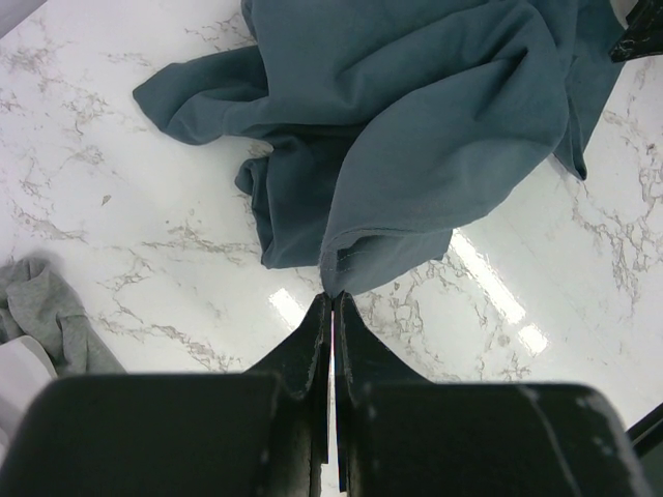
Prompt: From this vantage point, how far off is pixel (611, 275)? No need to be exact.
Response: roughly 420 millimeters

Prompt: I'm trying to tell which is farther from the camera, pixel (468, 259) or pixel (272, 120).
Response: pixel (468, 259)

Prompt: How far back from the lens is the grey cloth at (52, 311)? No need to be exact.
Response: roughly 363 millimeters

Prompt: In this picture, how far from the camera is pixel (80, 311)? No need to be exact.
Response: roughly 392 millimeters

Prompt: Say the depth of pixel (317, 64). No need to be exact.
Response: roughly 330 millimeters

Prompt: What's the z-distance of pixel (204, 126) from the camera? No need to be exact.
Response: roughly 357 millimeters

